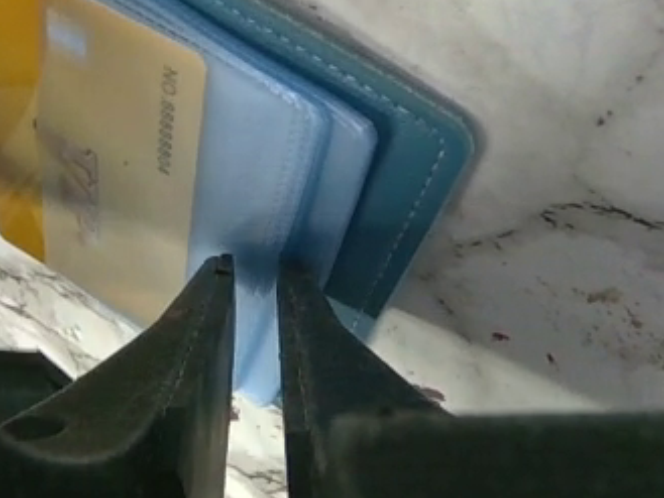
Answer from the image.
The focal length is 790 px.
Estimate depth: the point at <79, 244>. 6.9 in
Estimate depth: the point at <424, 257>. 5.3 in
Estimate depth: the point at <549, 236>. 4.6 in
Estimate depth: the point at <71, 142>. 6.0 in
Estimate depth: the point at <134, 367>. 3.7 in
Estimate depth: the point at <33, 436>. 2.8 in
